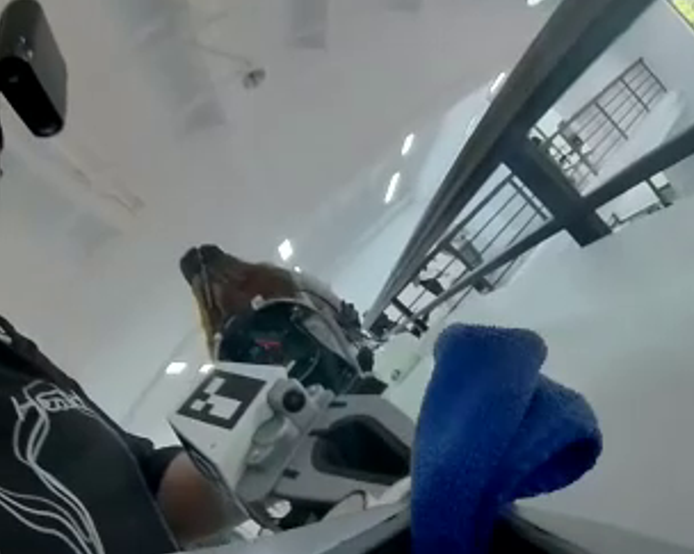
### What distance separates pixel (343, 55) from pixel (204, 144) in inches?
75.7

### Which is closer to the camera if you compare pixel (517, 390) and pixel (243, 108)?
pixel (517, 390)

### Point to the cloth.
(478, 447)

